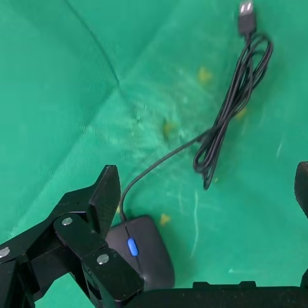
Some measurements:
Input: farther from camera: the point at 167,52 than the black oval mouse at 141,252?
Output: no
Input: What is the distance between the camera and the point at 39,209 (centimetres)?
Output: around 26.4 cm
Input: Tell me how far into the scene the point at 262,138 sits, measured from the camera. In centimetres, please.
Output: around 29.8 cm
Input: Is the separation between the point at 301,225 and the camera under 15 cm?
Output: no
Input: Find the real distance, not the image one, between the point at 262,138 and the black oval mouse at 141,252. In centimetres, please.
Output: around 17.8 cm
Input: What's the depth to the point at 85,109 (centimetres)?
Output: around 24.7 cm
